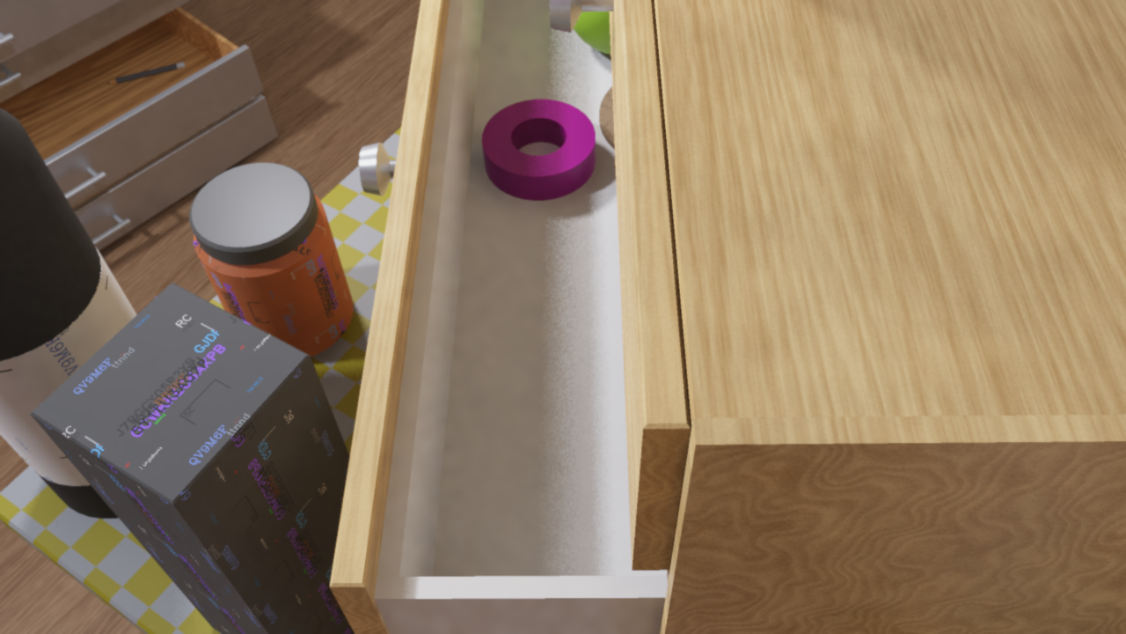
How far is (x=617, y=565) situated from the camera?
1.387 feet

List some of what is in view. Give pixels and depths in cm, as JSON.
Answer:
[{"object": "jar", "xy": [273, 254], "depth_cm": 55.1}]

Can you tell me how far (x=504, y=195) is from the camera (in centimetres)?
56.1

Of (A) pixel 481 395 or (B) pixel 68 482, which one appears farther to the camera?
(B) pixel 68 482

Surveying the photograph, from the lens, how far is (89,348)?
470 mm

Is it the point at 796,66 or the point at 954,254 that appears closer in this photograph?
the point at 954,254

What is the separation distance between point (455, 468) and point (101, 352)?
16.0 cm

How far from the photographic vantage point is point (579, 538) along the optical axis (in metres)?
0.431

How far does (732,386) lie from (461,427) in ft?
0.804

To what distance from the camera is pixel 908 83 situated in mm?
310

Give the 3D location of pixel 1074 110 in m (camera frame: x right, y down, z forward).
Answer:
(0.157, -0.063, 0.301)

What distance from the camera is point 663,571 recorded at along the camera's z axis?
0.420 m

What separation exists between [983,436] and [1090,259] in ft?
0.228

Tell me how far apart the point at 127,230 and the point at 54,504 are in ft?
3.880

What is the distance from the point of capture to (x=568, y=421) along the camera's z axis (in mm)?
468

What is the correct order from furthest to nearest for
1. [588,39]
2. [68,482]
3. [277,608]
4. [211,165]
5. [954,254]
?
[211,165] → [588,39] → [68,482] → [277,608] → [954,254]

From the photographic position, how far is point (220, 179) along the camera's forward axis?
0.576 meters

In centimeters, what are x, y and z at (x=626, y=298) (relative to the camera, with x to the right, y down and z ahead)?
(2.2, -0.6, 33.2)
